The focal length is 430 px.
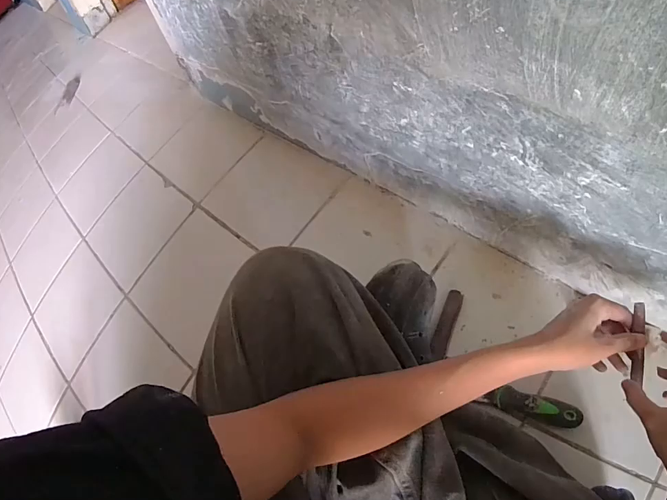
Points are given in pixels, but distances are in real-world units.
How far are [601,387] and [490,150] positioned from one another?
12.96 inches

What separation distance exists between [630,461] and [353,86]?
1.923 ft

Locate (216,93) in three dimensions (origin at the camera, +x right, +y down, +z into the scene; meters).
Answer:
(-0.253, -0.308, 0.812)

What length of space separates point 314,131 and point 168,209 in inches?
12.30

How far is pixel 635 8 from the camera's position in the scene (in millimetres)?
180

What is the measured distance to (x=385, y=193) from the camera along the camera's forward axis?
0.650m

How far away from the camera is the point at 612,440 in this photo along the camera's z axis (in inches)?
16.13

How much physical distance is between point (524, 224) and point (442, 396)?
26.1 cm

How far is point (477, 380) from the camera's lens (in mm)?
313

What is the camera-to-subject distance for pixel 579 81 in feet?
0.853

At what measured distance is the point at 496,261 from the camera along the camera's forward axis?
56.0cm

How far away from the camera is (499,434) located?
0.402 metres

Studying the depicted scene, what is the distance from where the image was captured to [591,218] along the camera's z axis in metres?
0.377

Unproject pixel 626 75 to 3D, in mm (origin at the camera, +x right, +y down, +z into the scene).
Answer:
(195, -123, 224)

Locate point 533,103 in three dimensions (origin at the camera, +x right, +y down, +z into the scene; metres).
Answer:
(0.163, -0.124, 0.313)

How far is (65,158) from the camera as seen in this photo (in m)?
0.893
